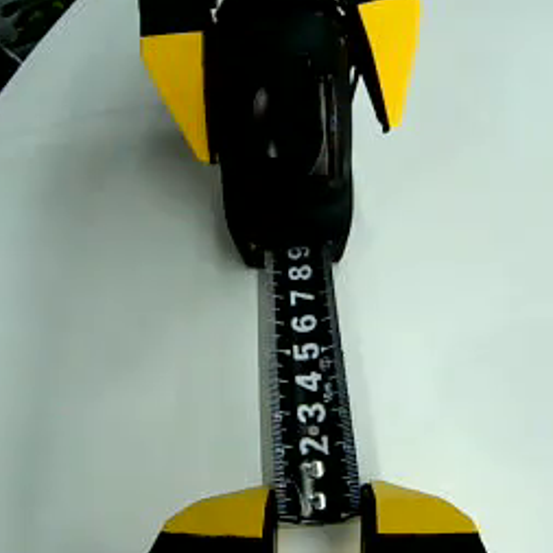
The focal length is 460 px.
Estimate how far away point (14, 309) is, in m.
0.165
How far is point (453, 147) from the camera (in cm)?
20.9
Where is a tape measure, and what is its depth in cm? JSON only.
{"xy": [318, 484], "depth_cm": 11.6}
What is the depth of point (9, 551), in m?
0.108
